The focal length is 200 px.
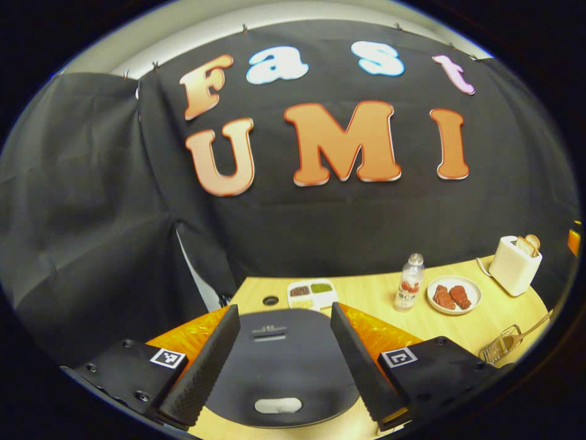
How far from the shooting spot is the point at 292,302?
0.603 meters

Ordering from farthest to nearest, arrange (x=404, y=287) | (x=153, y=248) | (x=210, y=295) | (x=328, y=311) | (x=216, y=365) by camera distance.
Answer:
(x=210, y=295) > (x=153, y=248) > (x=328, y=311) > (x=404, y=287) > (x=216, y=365)

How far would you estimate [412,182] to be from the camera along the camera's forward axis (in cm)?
57.8

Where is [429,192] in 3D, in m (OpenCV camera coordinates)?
(0.481, -0.110, 0.567)

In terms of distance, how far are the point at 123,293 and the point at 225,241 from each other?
569 mm

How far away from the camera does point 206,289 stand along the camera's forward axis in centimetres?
104.7

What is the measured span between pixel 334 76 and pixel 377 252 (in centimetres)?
74.6

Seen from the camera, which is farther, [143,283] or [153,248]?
[153,248]

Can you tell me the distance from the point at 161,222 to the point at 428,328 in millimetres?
1134

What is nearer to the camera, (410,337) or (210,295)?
(410,337)

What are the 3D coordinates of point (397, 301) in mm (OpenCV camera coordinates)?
(308, 267, 472)

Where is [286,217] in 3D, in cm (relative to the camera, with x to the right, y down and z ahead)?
(-2.4, -1.0, 74.3)

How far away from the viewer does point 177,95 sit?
0.644 meters

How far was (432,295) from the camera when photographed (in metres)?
0.478

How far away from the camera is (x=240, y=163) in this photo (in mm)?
704

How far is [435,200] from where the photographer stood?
56.5 centimetres

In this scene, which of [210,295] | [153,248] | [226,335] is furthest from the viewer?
[210,295]

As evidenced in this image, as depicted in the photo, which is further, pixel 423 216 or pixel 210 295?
pixel 210 295

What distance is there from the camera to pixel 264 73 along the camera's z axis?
55.0 cm

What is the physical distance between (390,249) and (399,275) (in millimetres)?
130

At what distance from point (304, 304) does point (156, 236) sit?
28.35 inches

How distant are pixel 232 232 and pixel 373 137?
714mm

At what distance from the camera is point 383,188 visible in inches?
23.95
